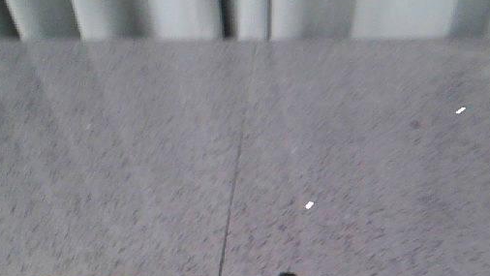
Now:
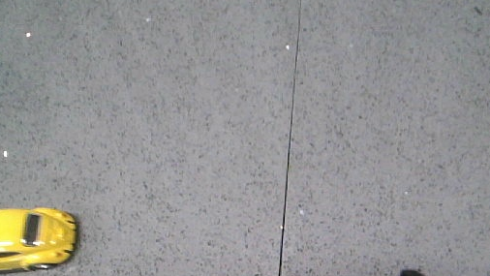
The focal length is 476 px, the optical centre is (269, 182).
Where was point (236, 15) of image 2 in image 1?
[179, 124]
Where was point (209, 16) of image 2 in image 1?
[151, 124]
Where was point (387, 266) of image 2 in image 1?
out of view
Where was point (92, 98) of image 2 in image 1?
[7, 193]
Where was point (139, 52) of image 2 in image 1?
[71, 153]
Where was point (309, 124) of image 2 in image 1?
[248, 219]
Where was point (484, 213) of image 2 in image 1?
out of view
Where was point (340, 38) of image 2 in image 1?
[282, 143]
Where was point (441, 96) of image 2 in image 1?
[387, 194]
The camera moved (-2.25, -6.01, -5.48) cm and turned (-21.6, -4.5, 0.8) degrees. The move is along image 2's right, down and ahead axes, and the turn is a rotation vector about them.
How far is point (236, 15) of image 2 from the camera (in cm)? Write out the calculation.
In image 1: (179, 124)
Lens distortion: small
Corrected for the turn = (179, 124) rotated by (21.6, 4.5, -0.8) degrees = (206, -74)
Shift in y = -74 - 15 = -89 px
Pixels from centre = -74 - 182 = -256 px
Depth = (focal length * move down - pixels from centre * move ahead) / shift = (476 * (-6.01) - (-256) * (-5.48)) / (-89) = (-2860.76 - 1402.88) / (-89) = -4263.64 / (-89) = 47.9 cm
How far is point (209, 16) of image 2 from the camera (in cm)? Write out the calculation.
In image 1: (151, 124)
Lens distortion: small
Corrected for the turn = (151, 124) rotated by (21.6, 4.5, -0.8) degrees = (176, -72)
Shift in y = -72 - 16 = -88 px
Pixels from centre = -72 - 182 = -254 px
Depth = (focal length * move down - pixels from centre * move ahead) / shift = (476 * (-6.01) - (-254) * (-5.48)) / (-88) = (-2860.76 - 1391.92) / (-88) = -4252.68 / (-88) = 48.3 cm
